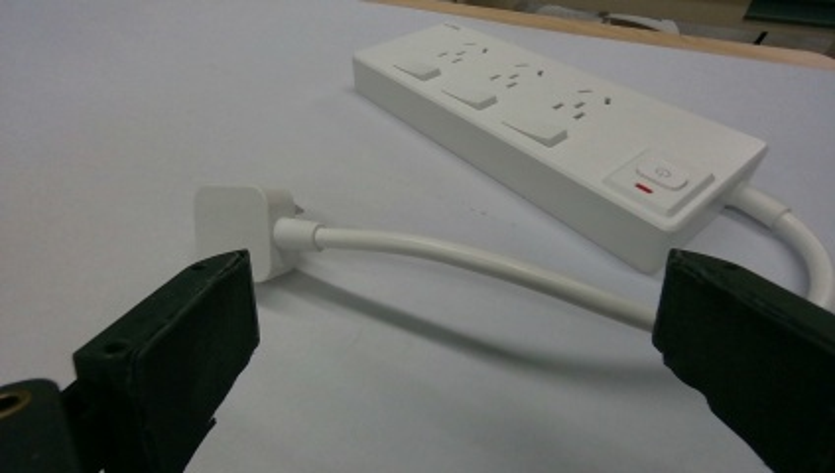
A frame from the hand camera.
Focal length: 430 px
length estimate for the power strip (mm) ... 214
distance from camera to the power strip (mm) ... 180
